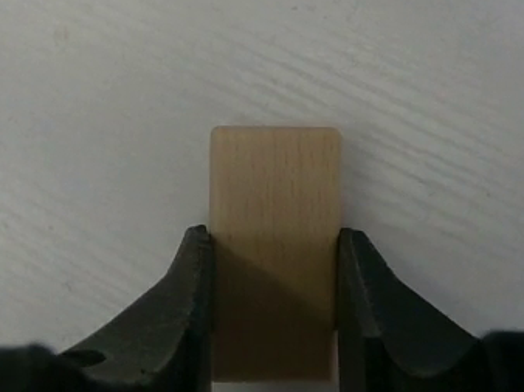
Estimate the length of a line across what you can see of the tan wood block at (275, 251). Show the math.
Real size ≈ 5.6 cm
Opposite edges: (275, 127), (275, 380)
Size in pixels = 380 - 127 = 253 px
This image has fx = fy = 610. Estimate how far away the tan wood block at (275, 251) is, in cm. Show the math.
Distance = focal length · real size / size in pixels = 610 · 5.6 / 253 = 13.5 cm
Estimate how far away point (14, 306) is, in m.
0.15
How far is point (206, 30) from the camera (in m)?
0.15
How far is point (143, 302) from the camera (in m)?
0.10
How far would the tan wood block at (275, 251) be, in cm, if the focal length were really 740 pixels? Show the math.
Distance = focal length · real size / size in pixels = 740 · 5.6 / 253 = 16.4 cm
